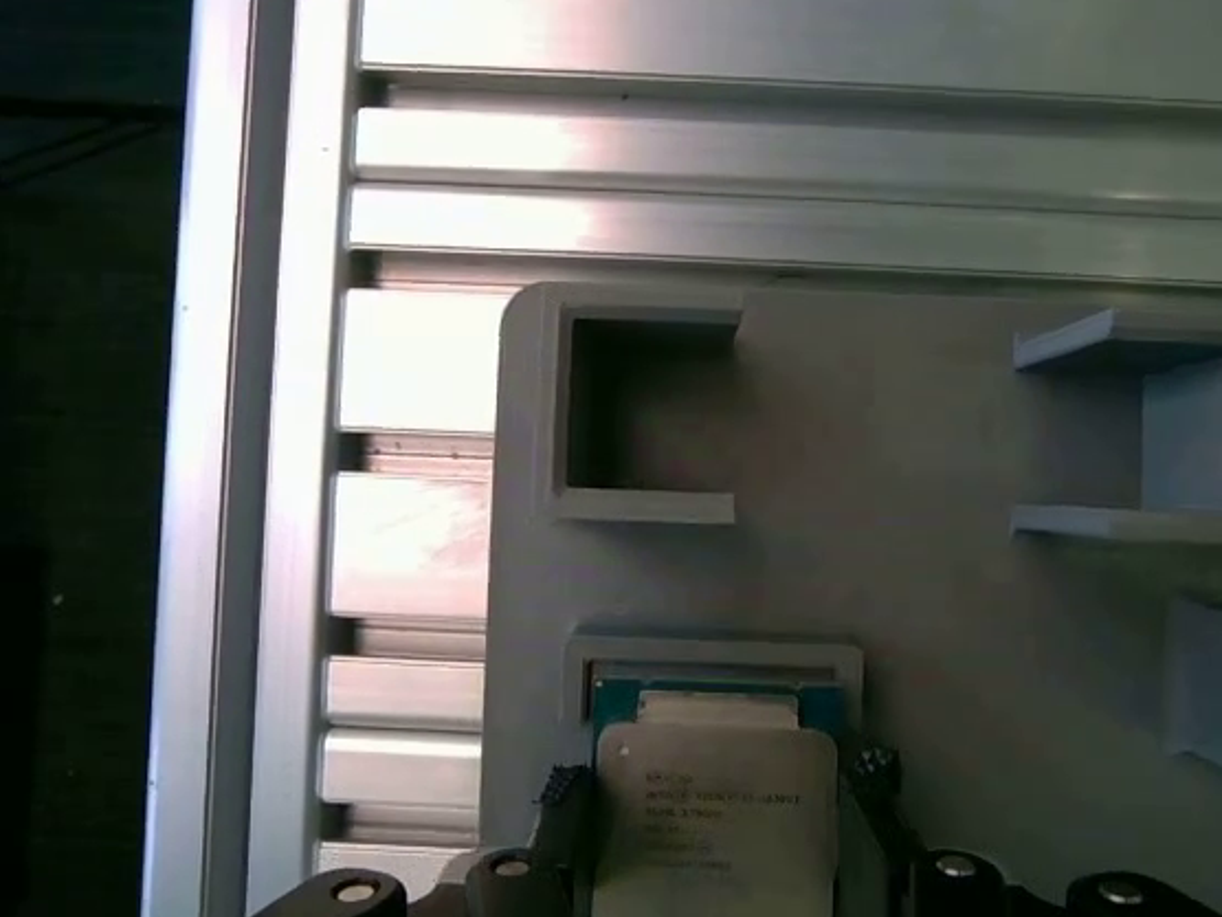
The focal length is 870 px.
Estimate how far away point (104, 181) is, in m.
1.043
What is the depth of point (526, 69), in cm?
19.0
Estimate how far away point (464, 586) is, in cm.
18.8
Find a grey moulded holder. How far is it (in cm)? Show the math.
Location: (1218, 388)
Edge pixels: (1157, 541), (1160, 314)
Apparent span = sqrt((1160 - 1157)^2 + (541 - 314)^2) = 227 px
Actual span ≈ 3.8 cm
Distance = focal length * actual span / apparent span = 870 * 3.8 / 227 = 14.6 cm
